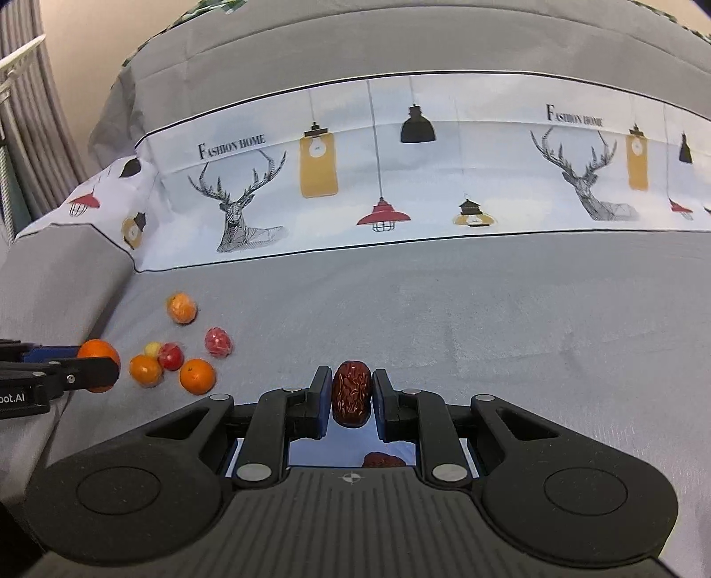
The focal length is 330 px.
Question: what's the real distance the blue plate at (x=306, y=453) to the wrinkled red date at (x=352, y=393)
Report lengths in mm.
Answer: My estimate is 151mm.

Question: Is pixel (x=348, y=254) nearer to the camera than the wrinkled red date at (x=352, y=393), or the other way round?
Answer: The closer one is the wrinkled red date at (x=352, y=393).

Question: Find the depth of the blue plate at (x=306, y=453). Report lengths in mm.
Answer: Somewhere near 247mm.

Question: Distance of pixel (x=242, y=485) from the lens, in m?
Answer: 0.053m from the camera.

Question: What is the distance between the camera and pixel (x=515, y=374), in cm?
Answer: Looks like 26.9cm.

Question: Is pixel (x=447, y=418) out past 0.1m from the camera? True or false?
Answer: False.

